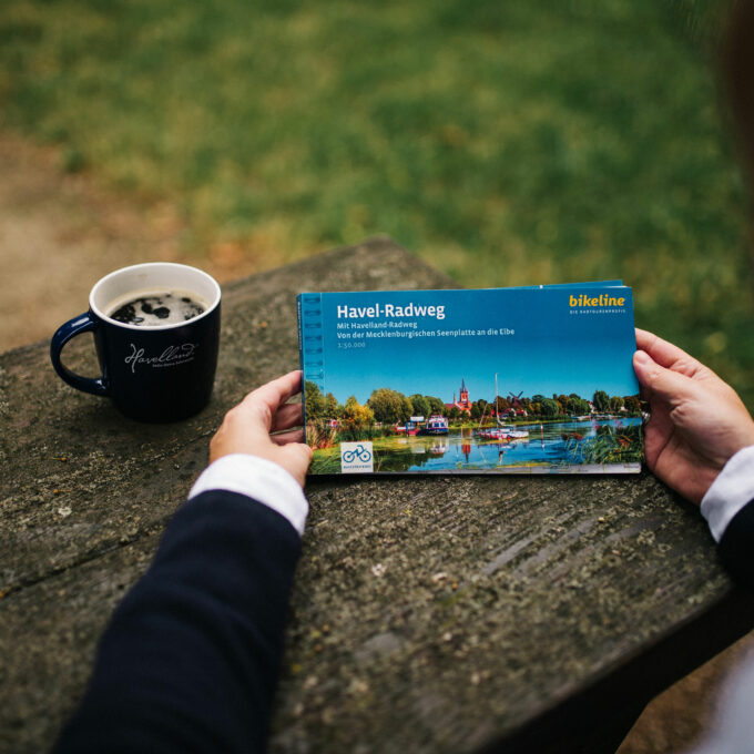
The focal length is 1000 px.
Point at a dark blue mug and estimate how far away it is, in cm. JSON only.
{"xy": [150, 350], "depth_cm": 66.8}
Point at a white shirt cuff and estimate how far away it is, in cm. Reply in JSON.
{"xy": [256, 485], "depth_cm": 61.0}
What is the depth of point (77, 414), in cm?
73.5
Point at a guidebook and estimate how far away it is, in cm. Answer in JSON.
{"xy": [470, 380], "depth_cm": 69.3}
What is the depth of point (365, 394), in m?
0.684
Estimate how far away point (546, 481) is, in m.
0.683
